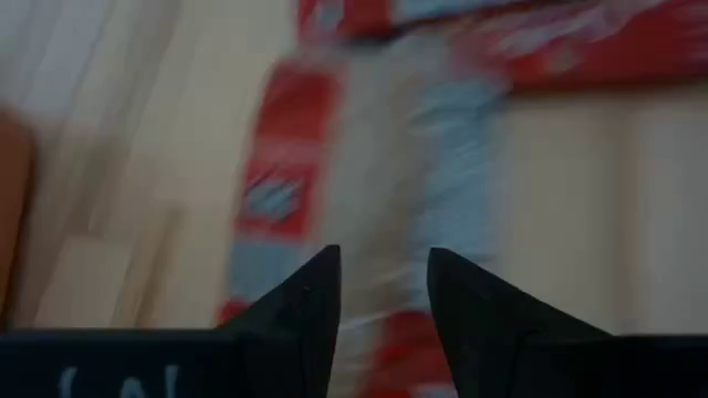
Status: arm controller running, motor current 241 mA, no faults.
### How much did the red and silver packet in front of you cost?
I can't tell from the photo.

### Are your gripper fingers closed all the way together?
No, there's a gap between them.

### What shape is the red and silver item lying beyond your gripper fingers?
It looks roughly rectangular, longer than it is wide.

### How far to go forward till I'm level with the bag seen at (x=386, y=166), in centimeters?
5.9

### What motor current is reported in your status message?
241 mA

